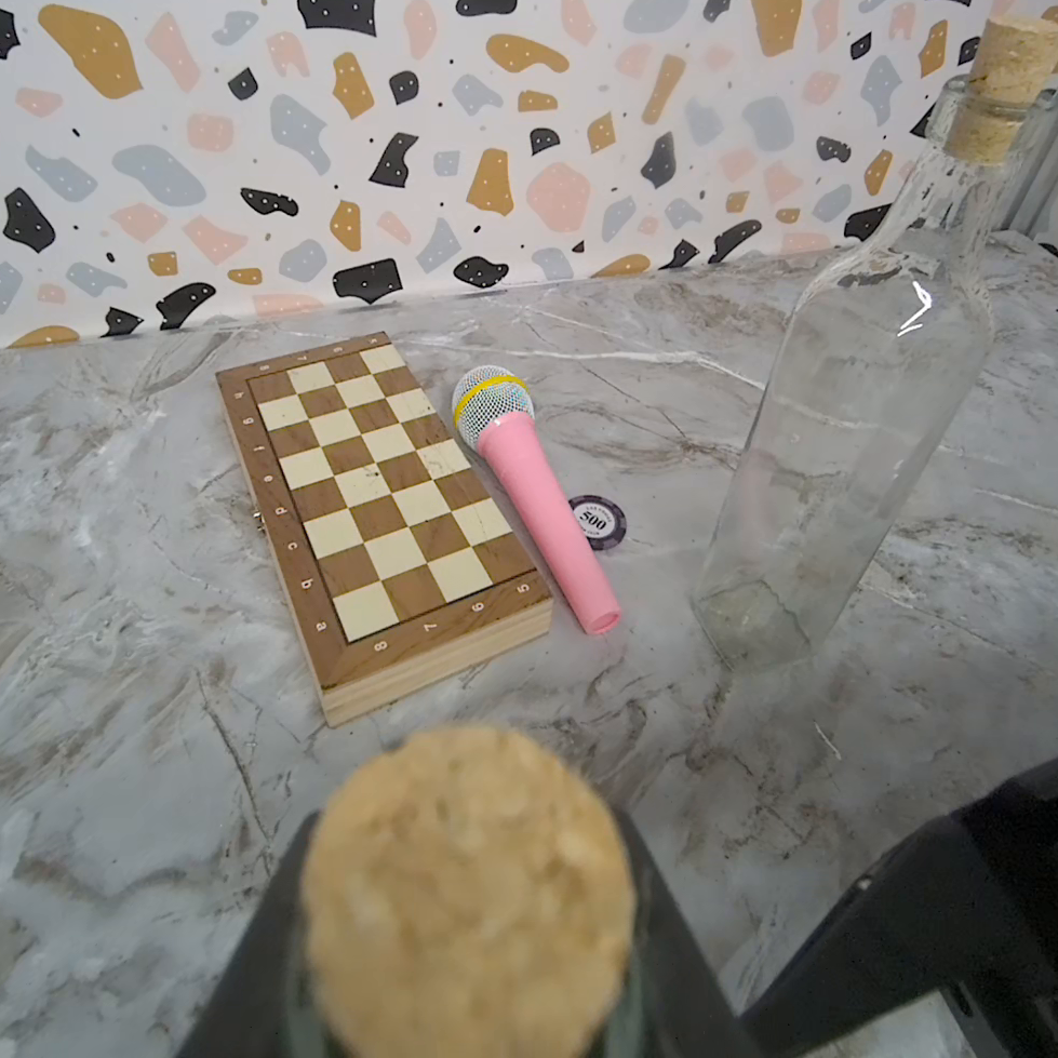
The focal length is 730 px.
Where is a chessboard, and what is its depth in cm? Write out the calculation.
Location: (414, 587)
Edges: (272, 550), (479, 481)
Span in the image = √((479 - 272)² + (550 - 481)²) = 218 px
True span ≈ 11.8 cm
Distance from the camera = focal length · true span / span in the image = 730 · 11.8 / 218 = 39.5 cm
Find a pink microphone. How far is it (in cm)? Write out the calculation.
Location: (494, 402)
Edges: (469, 372), (619, 611)
Span in the image = √((619 - 469)² + (611 - 372)²) = 282 px
True span ≈ 16.2 cm
Distance from the camera = focal length · true span / span in the image = 730 · 16.2 / 282 = 41.9 cm
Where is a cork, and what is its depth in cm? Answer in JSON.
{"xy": [1019, 42], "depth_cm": 20.1}
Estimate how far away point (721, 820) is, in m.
0.32
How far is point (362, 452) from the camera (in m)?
0.43
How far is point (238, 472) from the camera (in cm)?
45.7
